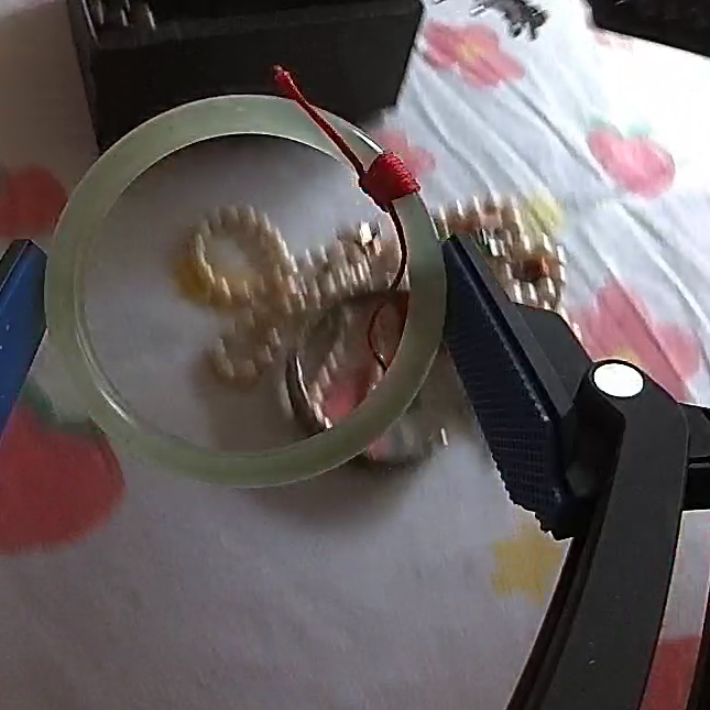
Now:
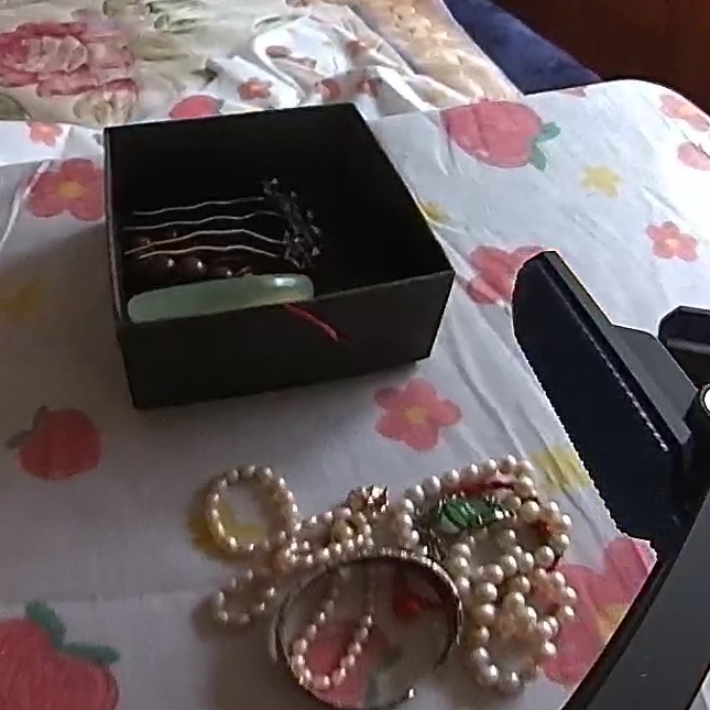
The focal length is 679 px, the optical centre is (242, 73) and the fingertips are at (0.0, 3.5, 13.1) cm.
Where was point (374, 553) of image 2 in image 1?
[378, 288]
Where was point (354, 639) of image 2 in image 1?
[371, 385]
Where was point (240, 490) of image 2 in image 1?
[224, 237]
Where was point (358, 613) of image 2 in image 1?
[368, 361]
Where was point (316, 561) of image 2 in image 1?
[318, 299]
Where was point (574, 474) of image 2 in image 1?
[554, 222]
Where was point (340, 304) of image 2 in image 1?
[315, 24]
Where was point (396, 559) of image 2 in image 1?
[400, 295]
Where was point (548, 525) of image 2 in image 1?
[543, 264]
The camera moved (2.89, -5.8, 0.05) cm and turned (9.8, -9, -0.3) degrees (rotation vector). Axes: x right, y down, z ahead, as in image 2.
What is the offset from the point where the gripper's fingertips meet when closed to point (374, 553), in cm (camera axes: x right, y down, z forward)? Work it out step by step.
Match in image 1: (378, 288)
Lens distortion: too large to triangulate
Estimated depth ≈ 18.0 cm
Right of the camera ≈ 4.4 cm
Down from the camera ≈ 15.8 cm
From the fingertips = (right, down, depth) - fingertips = (4.4, 15.8, 18.0) - (0.0, 3.5, 13.1) = (4.4, 12.3, 4.9) cm
Between the fingers? no
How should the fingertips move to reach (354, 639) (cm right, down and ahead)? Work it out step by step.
Match in image 1: (371, 385)
Lens distortion: too large to triangulate
Estimated depth ≈ 15.8 cm
Right of the camera ≈ 3.6 cm
Down from the camera ≈ 18.0 cm
From the fingertips = (right, down, depth) - fingertips = (3.6, 18.0, 15.8) - (0.0, 3.5, 13.1) = (3.6, 14.5, 2.7) cm
Between the fingers? no
